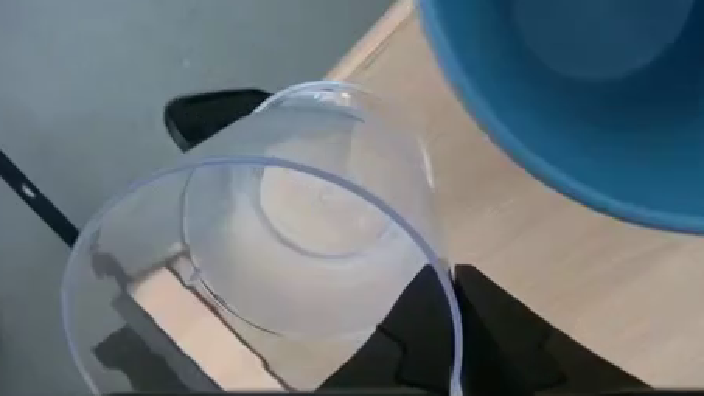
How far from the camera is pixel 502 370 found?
0.215 ft

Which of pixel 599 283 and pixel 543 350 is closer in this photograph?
pixel 543 350

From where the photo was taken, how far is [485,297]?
0.085m

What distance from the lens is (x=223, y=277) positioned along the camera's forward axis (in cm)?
14.3

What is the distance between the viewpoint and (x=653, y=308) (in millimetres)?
160

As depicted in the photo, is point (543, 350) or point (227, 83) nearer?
point (543, 350)

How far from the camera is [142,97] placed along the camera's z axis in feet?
4.188

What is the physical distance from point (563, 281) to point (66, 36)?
1.422 metres

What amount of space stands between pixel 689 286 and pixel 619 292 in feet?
0.072

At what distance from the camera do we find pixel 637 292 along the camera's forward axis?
0.160 meters

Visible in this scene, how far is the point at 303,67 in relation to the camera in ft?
3.709

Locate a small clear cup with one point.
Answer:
(269, 255)

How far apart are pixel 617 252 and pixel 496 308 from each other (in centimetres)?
10.2

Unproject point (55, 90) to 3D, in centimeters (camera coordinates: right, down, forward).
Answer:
(-74.4, -27.1, 134.9)

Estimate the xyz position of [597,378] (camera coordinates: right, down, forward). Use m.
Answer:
(0.029, 0.022, 0.057)

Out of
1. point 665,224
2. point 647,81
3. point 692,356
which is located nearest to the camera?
point 665,224

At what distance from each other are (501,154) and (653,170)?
0.284 feet

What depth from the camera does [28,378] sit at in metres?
1.720
